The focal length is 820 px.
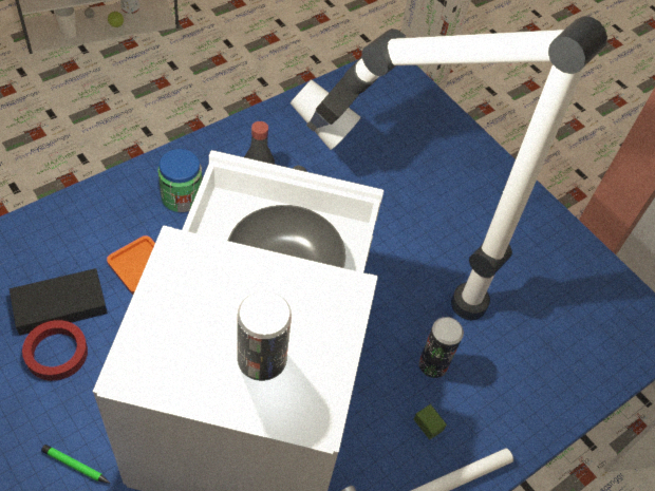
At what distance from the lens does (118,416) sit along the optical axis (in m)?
1.070

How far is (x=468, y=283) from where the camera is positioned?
149.6 centimetres

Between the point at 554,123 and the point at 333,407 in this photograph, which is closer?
the point at 333,407

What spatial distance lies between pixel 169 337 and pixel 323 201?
356 mm

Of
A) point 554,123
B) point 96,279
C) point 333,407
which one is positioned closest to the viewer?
point 333,407

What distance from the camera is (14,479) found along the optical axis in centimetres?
130.0

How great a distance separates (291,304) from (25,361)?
54.3 cm

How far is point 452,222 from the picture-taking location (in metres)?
1.680

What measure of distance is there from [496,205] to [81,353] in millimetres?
875

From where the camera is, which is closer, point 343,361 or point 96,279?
point 343,361

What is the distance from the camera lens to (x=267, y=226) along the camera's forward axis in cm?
128.0

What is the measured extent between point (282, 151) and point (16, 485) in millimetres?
835

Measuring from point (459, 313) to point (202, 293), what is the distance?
0.592 m

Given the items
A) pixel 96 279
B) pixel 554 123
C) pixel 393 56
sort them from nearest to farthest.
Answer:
pixel 554 123, pixel 393 56, pixel 96 279

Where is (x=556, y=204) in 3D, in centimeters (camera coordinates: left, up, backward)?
(-48.3, 8.7, -173.3)

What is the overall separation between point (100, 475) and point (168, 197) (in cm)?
54.6

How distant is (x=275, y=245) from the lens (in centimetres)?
127.7

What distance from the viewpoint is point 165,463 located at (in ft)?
3.860

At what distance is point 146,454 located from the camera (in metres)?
1.165

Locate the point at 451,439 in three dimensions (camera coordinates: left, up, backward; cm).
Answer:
(-21.3, -33.4, -140.7)

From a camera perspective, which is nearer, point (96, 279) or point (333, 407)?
point (333, 407)

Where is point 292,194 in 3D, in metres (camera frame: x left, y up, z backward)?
(0.056, 0.081, -1.309)

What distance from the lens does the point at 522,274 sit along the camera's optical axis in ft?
5.321
